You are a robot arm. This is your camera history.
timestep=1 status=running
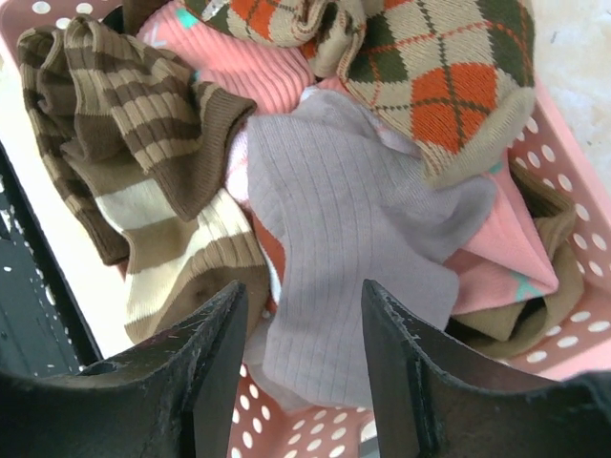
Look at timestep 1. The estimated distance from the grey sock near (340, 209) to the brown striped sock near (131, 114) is 0.104 meters.
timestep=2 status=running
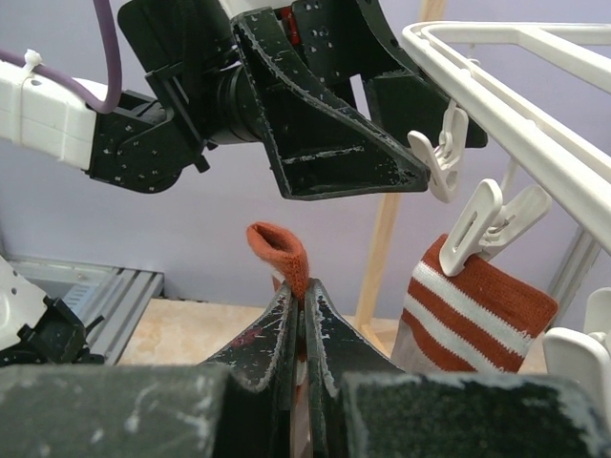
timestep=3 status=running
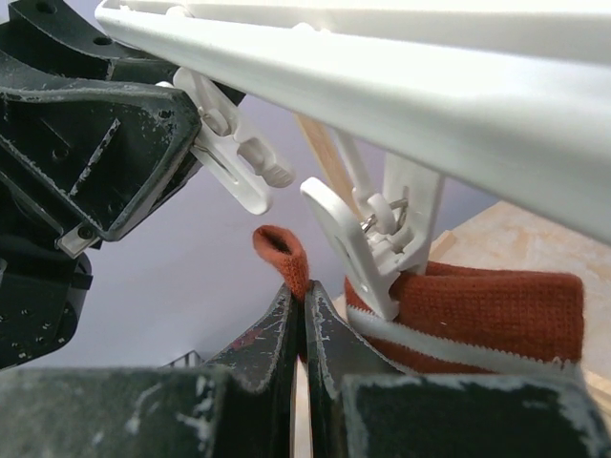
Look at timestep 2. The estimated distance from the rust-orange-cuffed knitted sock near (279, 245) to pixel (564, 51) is 0.231 meters.
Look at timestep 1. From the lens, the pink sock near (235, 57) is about 0.230 meters away.
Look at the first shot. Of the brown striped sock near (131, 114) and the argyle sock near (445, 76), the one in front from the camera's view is the argyle sock.
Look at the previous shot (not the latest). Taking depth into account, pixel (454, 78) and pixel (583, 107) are 0.551 meters apart.
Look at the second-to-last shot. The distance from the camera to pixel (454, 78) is 0.189 meters.
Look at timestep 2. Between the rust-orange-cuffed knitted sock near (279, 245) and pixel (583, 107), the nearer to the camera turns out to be the rust-orange-cuffed knitted sock near (279, 245).
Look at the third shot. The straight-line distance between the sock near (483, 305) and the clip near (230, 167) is 0.091 meters.
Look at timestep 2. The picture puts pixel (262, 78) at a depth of 0.215 meters.
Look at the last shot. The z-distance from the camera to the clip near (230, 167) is 0.137 meters.
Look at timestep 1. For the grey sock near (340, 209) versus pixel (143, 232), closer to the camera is the grey sock near (340, 209).
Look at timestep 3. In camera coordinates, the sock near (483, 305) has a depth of 0.124 meters.
